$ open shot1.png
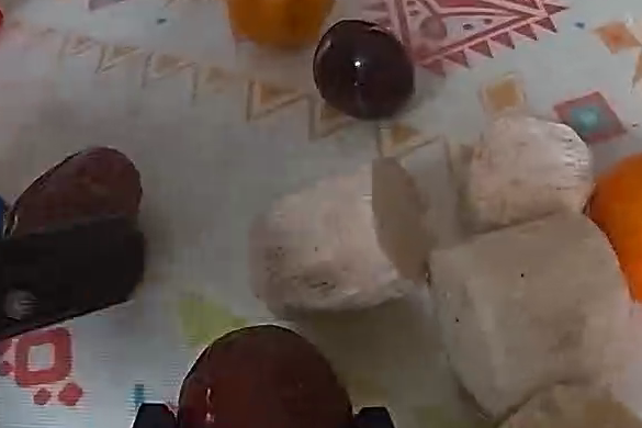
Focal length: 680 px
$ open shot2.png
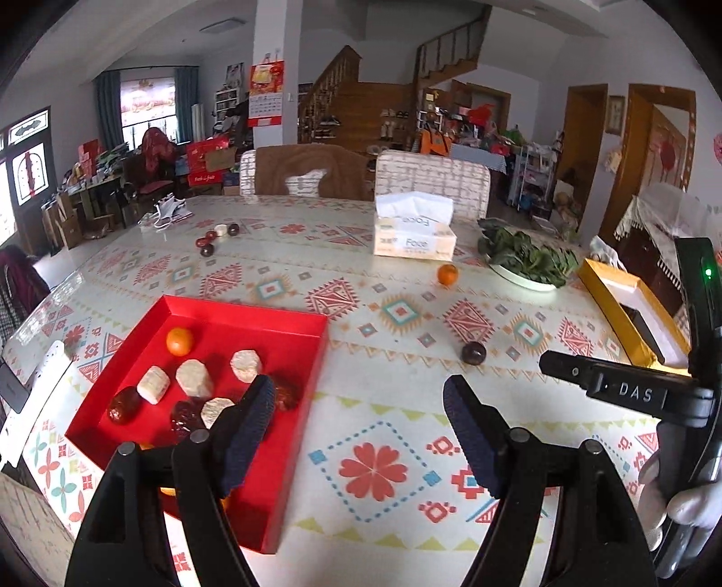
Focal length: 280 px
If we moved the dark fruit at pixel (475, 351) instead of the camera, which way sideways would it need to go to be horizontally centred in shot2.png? Left
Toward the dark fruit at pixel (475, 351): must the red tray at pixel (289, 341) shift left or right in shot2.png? Right
